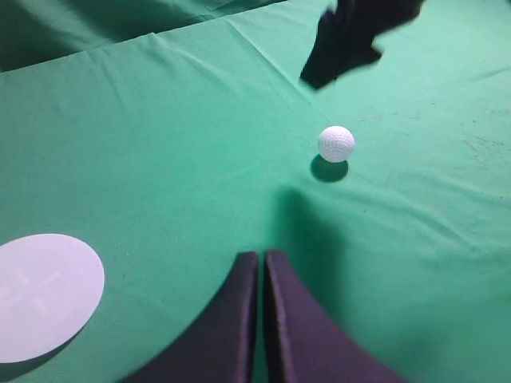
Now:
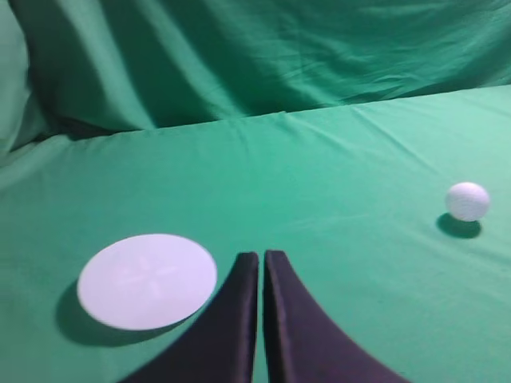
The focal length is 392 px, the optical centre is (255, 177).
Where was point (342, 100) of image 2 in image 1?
[217, 9]
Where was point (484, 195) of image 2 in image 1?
[350, 138]
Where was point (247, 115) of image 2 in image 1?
[110, 40]
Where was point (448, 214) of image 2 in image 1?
[320, 155]
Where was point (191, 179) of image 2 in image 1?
[56, 146]
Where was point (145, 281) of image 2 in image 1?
[29, 297]
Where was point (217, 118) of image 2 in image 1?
[74, 50]
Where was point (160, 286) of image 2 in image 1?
[46, 300]
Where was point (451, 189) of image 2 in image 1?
[323, 134]
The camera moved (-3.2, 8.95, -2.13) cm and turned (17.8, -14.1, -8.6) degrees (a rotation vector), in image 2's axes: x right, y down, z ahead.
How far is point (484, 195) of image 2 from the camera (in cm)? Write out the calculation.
Same point in image 1: (350, 138)
Lens distortion: small
With the camera's turn undone = (350, 138) rotated by (-17.8, 14.1, 8.6) degrees = (461, 288)
Disparity in y = 288 - 195 = 93 px
Pixels from centre = 288 - 177 = 111 px
Depth = (focal length * move down - pixels from centre * move ahead) / disparity = (392 * 8.95 - 111 * (-2.13)) / 93 = (3508.4 - (-236.43)) / 93 = 3744.83 / 93 = 40.3 cm
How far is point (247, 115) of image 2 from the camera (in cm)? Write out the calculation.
Same point in image 1: (110, 40)
Lens distortion: small
With the camera's turn undone = (110, 40) rotated by (-17.8, 14.1, 8.6) degrees = (229, 160)
Disparity in y = 160 - 115 = 45 px
Pixels from centre = 160 - 177 = -17 px
Depth = (focal length * move down - pixels from centre * move ahead) / disparity = (392 * 8.95 - (-17) * (-2.13)) / 45 = (3508.4 - 36.21) / 45 = 3472.19 / 45 = 77.2 cm
